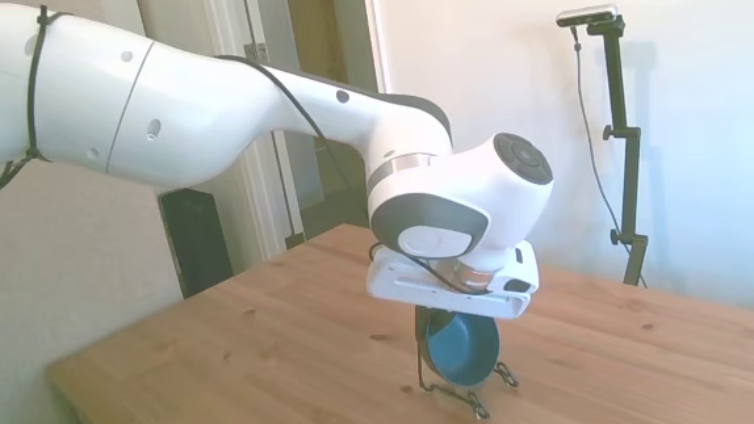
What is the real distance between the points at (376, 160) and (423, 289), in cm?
18.8
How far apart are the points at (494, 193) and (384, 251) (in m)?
0.172
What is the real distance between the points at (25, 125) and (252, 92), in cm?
15.3
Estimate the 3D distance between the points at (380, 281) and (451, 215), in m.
0.178
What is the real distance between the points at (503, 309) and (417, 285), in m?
0.116
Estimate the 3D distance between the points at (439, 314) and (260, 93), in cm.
36.9
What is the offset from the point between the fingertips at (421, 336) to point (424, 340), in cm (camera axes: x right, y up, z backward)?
0.5, -0.1, 1.4
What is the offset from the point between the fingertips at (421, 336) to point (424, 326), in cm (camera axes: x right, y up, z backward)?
0.5, 2.6, 3.8
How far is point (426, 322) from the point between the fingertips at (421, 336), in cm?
5.6
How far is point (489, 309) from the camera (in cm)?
63.8
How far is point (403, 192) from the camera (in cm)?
46.3
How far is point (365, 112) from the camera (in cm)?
53.4
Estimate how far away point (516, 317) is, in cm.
64.7
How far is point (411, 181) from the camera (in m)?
0.469
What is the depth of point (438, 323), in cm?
67.4
